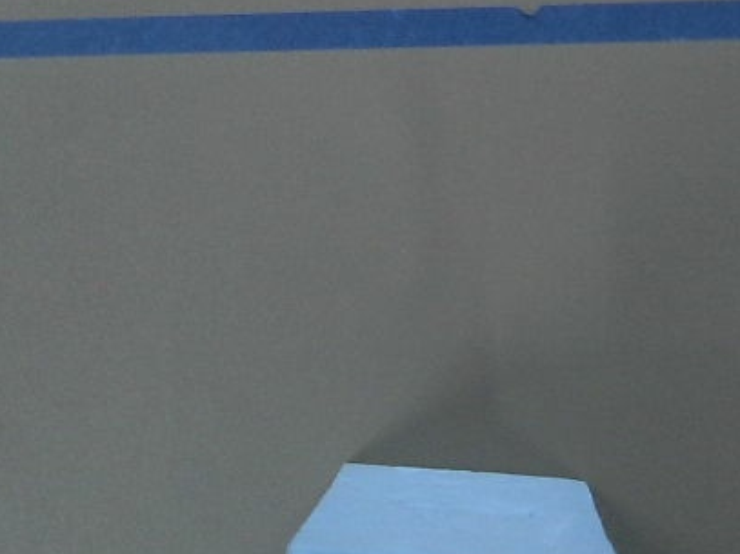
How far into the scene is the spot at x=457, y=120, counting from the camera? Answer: 215mm
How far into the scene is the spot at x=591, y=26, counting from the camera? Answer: 209mm
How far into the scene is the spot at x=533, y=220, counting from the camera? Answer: 214mm
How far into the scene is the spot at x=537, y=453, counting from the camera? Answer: 216mm
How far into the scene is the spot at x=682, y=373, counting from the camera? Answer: 210mm
